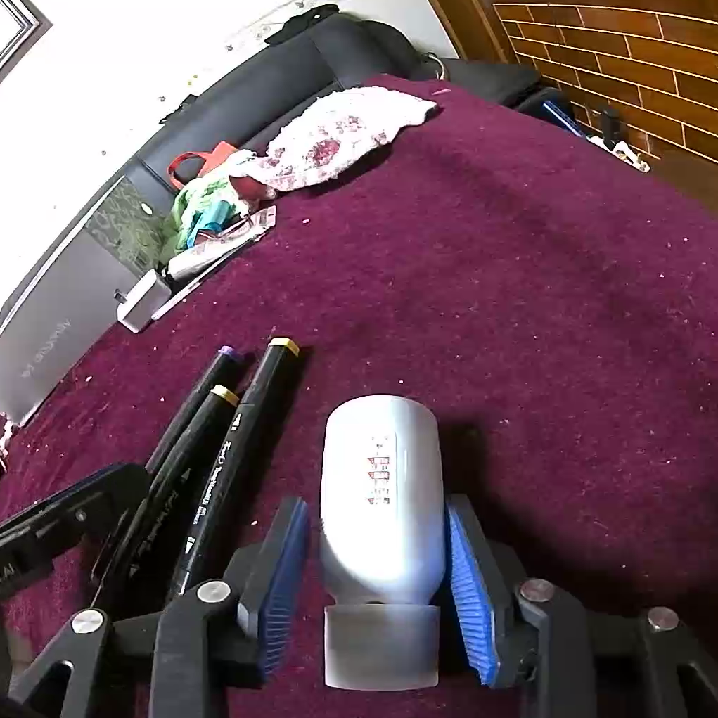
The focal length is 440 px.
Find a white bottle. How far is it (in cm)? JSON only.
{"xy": [380, 491], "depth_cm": 10.3}
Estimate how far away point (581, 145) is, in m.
0.176
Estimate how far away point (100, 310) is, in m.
0.362
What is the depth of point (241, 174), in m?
0.293
